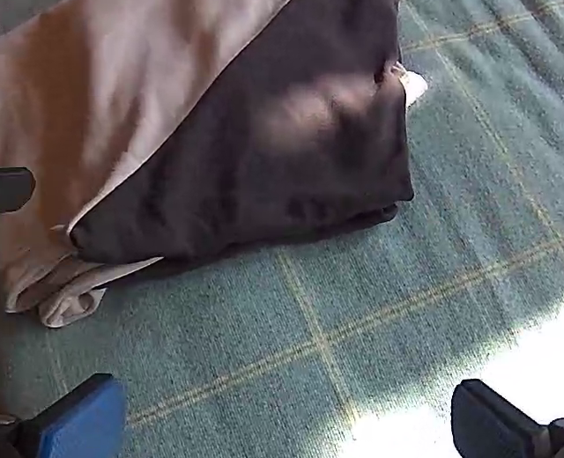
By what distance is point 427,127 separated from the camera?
39.1 cm

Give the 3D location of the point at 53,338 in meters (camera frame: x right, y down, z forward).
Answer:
(-0.132, 0.063, 0.358)

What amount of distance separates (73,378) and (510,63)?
1.109 feet

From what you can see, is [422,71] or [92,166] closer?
[92,166]

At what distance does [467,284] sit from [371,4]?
7.33 inches

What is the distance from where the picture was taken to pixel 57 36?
0.410 metres

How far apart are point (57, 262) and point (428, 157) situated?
22.2 centimetres

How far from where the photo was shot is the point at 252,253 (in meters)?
0.364

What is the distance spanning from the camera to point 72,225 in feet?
1.073

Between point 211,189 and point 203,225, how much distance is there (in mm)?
19

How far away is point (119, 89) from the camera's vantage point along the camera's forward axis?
1.230ft

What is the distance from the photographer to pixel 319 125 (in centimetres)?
36.0

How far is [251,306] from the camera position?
35.1 cm

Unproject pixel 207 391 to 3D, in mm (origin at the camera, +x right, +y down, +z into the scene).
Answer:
(-39, 85, 333)

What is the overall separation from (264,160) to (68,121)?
0.419ft

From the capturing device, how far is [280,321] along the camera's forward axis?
0.347 m

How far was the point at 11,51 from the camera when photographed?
1.396 ft

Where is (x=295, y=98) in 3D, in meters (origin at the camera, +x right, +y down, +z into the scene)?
(0.008, -0.074, 0.364)

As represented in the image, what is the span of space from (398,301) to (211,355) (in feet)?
0.343

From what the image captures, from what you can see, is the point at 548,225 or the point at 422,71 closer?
the point at 548,225

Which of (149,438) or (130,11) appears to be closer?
(149,438)
